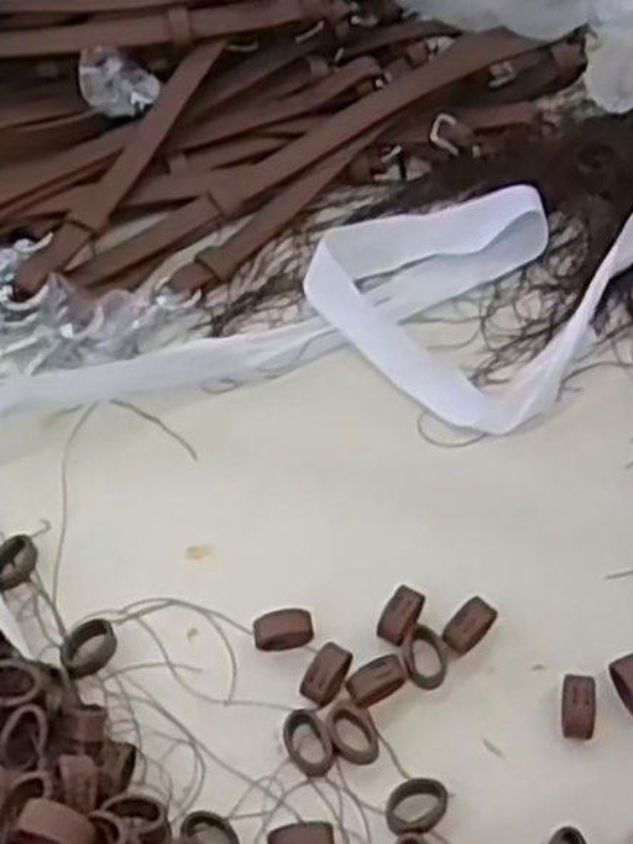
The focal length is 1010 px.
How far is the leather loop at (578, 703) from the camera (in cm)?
34.1
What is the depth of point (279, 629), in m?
0.36
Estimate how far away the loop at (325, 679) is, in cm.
35.0
